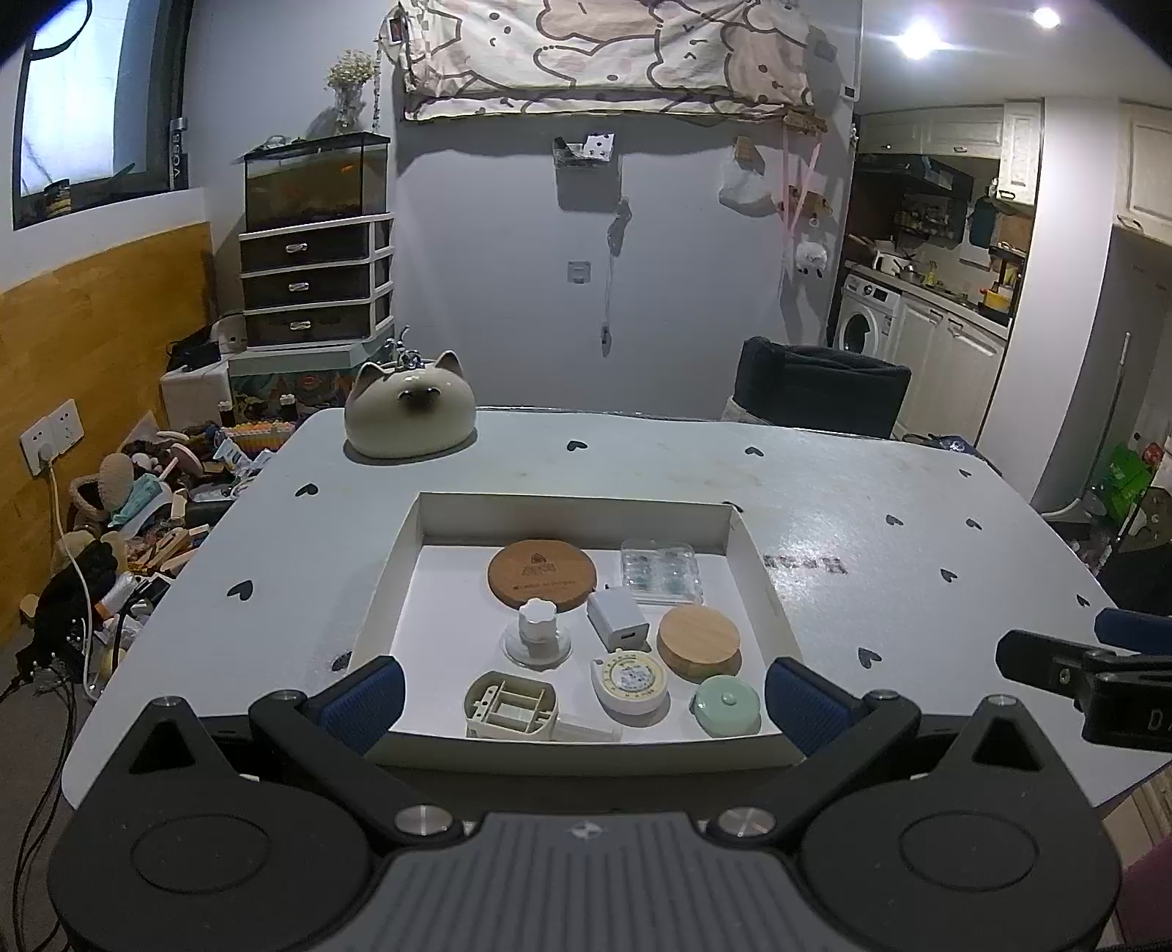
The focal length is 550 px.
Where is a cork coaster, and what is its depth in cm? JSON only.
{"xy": [543, 575], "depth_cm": 48.9}
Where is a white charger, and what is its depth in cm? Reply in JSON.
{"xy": [617, 619], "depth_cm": 43.0}
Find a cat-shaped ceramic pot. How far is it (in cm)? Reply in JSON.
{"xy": [411, 418], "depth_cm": 63.8}
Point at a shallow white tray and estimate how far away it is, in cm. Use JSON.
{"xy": [572, 507], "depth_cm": 53.0}
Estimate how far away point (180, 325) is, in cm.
103.6
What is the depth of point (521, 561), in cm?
50.4
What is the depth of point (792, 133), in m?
0.984
